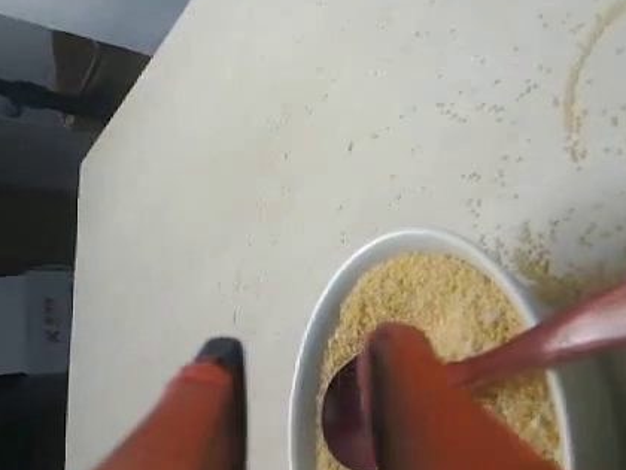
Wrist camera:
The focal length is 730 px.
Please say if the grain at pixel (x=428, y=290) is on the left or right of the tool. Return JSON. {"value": "right"}
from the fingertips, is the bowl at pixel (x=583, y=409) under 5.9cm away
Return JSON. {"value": false}
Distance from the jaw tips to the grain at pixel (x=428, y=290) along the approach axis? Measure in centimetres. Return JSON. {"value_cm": 10.6}
